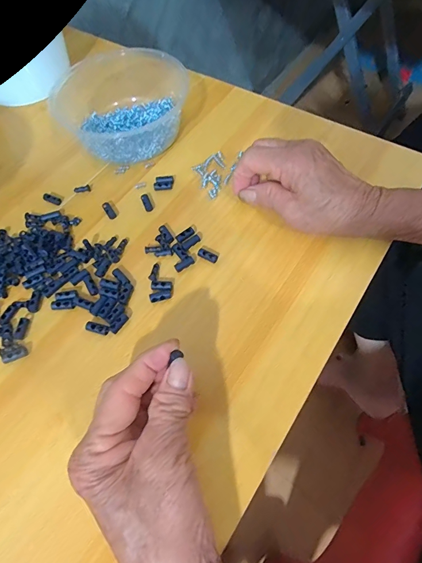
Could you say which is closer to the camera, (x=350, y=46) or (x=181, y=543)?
(x=181, y=543)

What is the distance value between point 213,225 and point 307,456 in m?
0.553

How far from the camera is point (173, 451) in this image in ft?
0.583

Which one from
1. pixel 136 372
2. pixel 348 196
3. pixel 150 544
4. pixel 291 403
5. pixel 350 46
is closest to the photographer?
pixel 150 544

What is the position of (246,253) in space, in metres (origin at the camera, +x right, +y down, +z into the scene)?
(0.033, -0.026, 0.316)

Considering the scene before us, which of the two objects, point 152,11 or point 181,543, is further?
point 152,11

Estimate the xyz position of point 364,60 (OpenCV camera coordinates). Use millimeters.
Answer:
(460, -663, 1024)

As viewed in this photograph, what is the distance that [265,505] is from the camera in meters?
0.631

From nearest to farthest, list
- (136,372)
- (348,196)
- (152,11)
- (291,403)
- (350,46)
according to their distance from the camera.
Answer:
(136,372)
(291,403)
(348,196)
(152,11)
(350,46)

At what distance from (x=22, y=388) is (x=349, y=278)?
28.2cm

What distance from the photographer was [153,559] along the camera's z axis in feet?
0.517

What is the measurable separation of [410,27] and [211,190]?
103.5 cm

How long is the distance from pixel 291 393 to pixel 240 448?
0.178ft

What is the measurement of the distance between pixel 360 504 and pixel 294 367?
44.9 cm

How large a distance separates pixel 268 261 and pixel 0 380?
0.242 m

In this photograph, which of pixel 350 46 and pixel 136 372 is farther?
pixel 350 46

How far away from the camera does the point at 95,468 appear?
7.03 inches

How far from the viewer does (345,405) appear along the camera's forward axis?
2.221 feet

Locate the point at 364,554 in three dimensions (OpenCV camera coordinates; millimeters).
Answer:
(231, 410, 514)

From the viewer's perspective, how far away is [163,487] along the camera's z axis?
168 mm

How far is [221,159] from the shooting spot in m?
0.369

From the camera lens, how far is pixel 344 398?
2.215 feet

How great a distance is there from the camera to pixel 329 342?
27.1 centimetres
